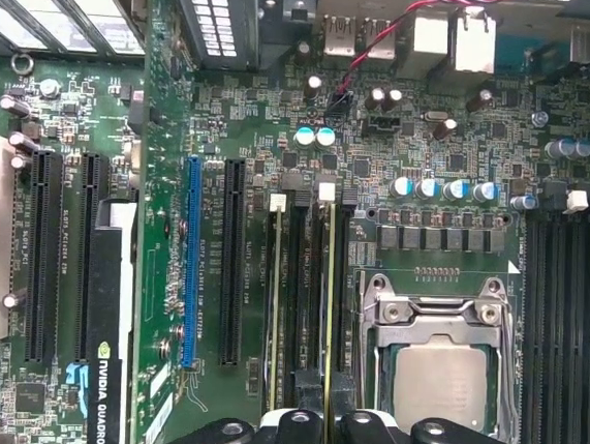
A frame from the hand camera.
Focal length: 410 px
direct distance the black graphics card located at x=107, y=330–the processor socket located at x=438, y=377 ... 14.3 centimetres
the black graphics card located at x=107, y=330 observed depth ... 11.4 centimetres
depth to the surface at x=72, y=287 ... 18.0 centimetres
the surface at x=125, y=143 distance from the surface at x=72, y=287 ... 6.8 centimetres
direct distance the surface at x=532, y=312–the surface at x=129, y=345 ... 18.1 centimetres
range delta the surface at x=532, y=312 minus the surface at x=129, y=345 ... 8.0 centimetres
the surface at x=125, y=143 distance to camera ... 18.5 centimetres
sensor-to-processor socket located at x=438, y=377 distance ... 18.4 centimetres
